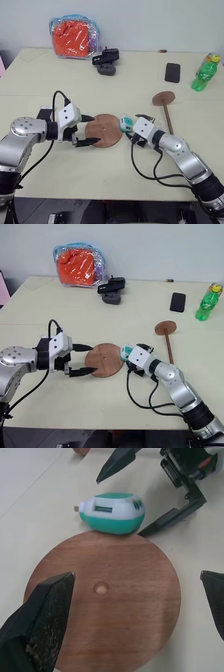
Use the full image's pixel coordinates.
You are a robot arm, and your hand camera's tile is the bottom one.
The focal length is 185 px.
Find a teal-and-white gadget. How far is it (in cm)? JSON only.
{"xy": [111, 512], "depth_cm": 18.5}
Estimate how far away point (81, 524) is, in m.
0.240
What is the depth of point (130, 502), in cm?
18.4
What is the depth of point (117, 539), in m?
0.196
